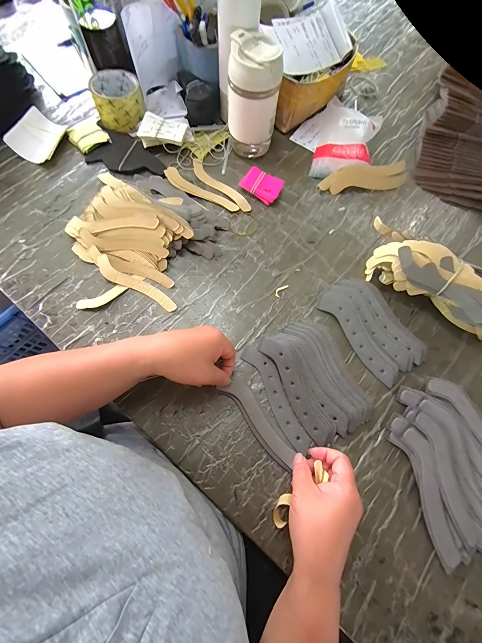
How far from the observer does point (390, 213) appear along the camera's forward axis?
502 millimetres

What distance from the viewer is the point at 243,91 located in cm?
43.3

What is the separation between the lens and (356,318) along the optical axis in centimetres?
42.0

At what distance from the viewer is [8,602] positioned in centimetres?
15.3

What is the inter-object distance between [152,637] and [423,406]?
373 mm

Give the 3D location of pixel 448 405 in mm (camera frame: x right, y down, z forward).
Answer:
(282, 114, 376)

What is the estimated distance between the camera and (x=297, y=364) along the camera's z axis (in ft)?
1.262

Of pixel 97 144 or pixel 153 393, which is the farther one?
pixel 97 144

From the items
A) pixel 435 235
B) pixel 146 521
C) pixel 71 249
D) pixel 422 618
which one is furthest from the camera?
pixel 435 235

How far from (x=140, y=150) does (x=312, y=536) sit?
0.634 meters

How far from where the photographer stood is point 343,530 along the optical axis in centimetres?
27.4

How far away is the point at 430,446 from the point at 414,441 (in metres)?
0.019

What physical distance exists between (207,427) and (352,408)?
19.6 centimetres

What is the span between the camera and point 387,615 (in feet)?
1.011

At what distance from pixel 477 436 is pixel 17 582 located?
1.591 feet

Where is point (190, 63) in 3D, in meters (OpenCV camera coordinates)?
(-0.092, -0.468, 0.504)

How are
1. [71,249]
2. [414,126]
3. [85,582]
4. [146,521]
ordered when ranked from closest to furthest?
[85,582], [146,521], [71,249], [414,126]

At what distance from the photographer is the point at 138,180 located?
47.6 cm

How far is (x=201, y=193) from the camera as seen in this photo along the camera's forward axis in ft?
1.631

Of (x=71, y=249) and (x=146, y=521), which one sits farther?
(x=71, y=249)

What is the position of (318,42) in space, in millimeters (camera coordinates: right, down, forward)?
(148, -531, 529)

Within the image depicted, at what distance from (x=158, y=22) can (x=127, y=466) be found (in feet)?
2.220
